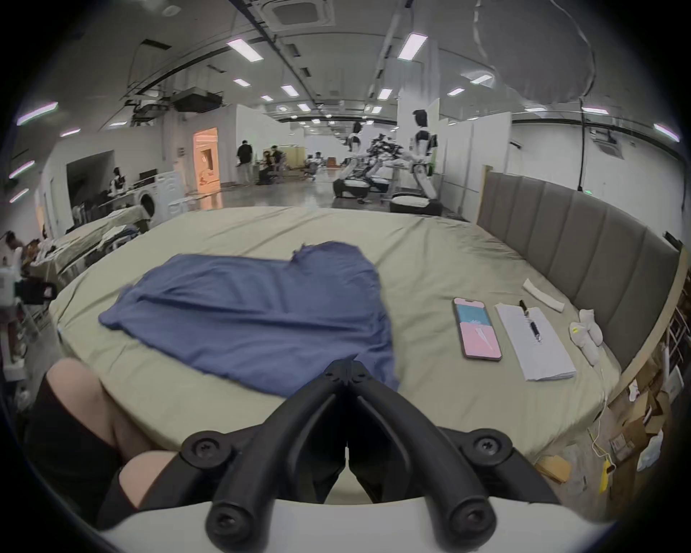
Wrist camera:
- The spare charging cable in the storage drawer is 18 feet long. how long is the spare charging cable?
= 18 feet
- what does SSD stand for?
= solid-state drive
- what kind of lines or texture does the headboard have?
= It has vertical seams dividing it into padded panels.
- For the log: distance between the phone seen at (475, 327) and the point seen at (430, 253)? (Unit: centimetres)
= 35
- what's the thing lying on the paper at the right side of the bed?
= a black pen
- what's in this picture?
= A gripper's view of a bed with a blue garment or cloth, a phone, and paper with a pen on it, in a large indoor space with robots in the background.
